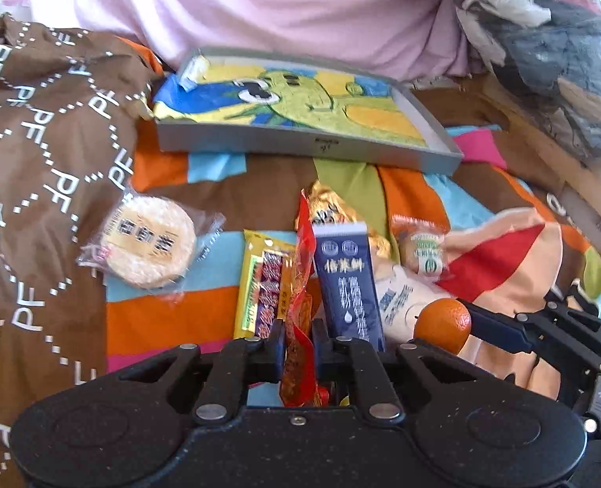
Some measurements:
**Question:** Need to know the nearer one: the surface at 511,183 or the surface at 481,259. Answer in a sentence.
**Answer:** Of the surface at 481,259 and the surface at 511,183, the one nearer the lens is the surface at 481,259.

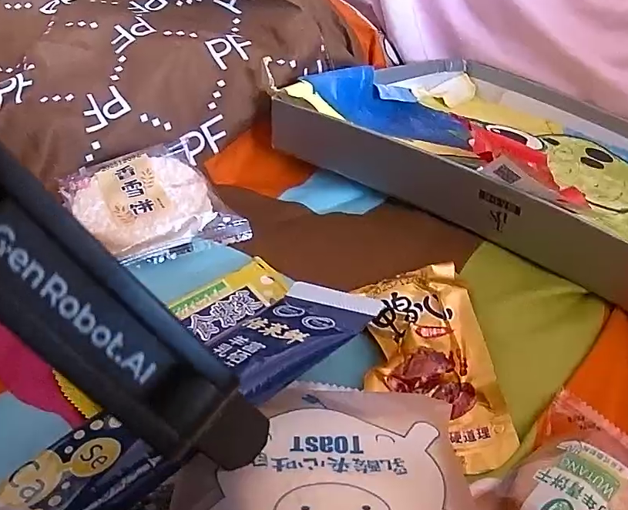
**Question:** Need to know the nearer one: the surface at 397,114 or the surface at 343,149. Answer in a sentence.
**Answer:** Of the surface at 343,149 and the surface at 397,114, the one nearer the lens is the surface at 343,149.

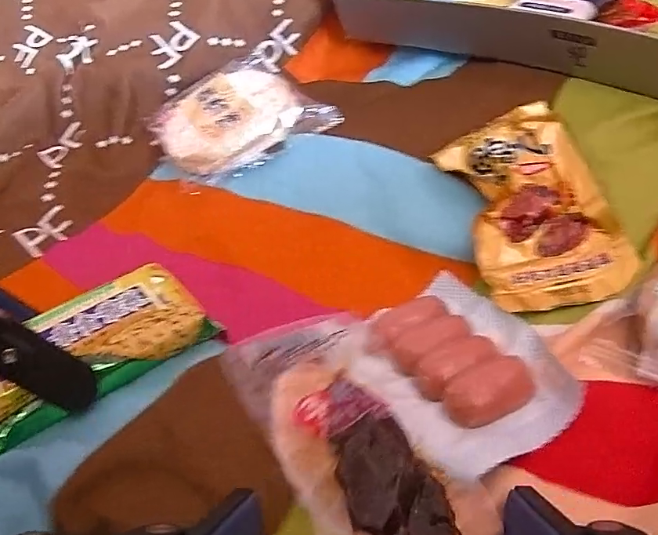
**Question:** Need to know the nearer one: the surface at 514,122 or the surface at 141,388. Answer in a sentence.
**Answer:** Of the surface at 141,388 and the surface at 514,122, the one nearer the lens is the surface at 141,388.

